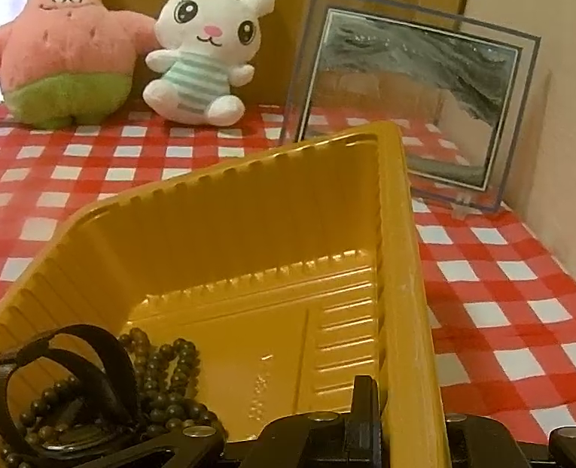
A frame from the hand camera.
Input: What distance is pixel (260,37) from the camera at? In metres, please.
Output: 0.682
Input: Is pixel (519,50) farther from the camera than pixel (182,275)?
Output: Yes
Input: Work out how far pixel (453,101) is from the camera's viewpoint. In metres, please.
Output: 0.492
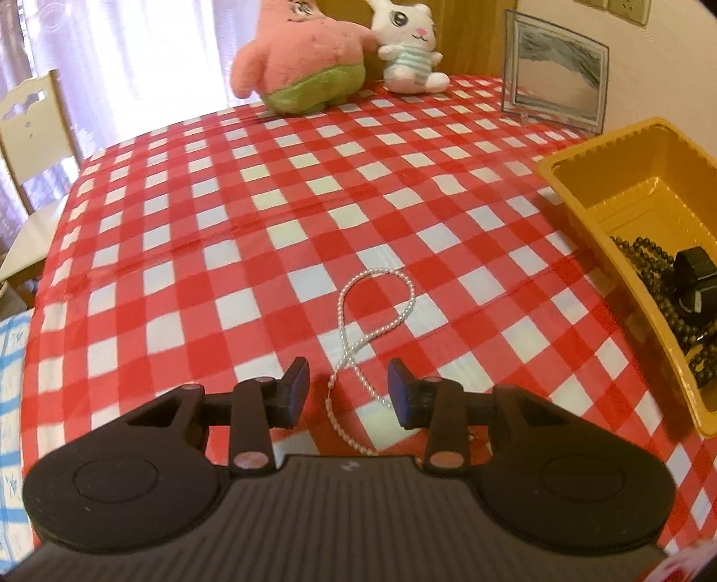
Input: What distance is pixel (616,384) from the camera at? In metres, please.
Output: 0.169
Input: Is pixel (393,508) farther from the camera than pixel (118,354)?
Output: No
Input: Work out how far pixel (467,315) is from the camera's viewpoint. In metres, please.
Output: 0.213
